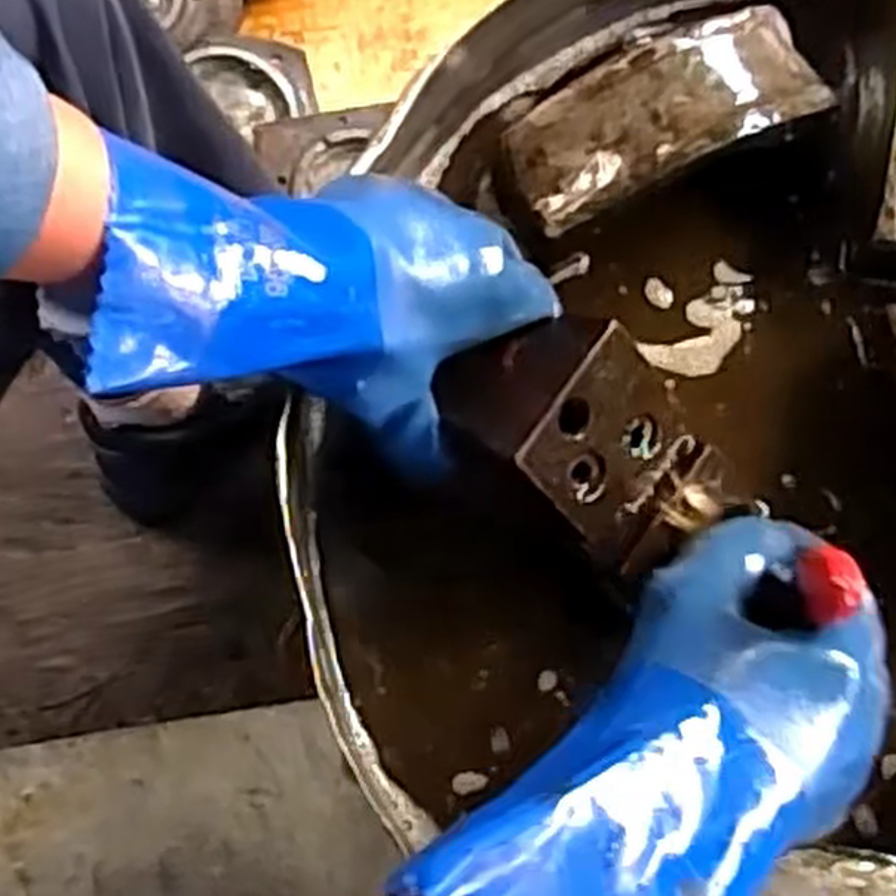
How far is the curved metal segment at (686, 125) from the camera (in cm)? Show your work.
Opposite edges: (500, 188), (796, 44)
Actual size ≈ 16.2 cm
Apparent size = √((796 − 500)² + (188 − 44)²) = 329 px
Focal length ≈ 1130 px
Depth = focal length × actual size / apparent size = 1130 × 16.2 / 329 = 55.6 cm
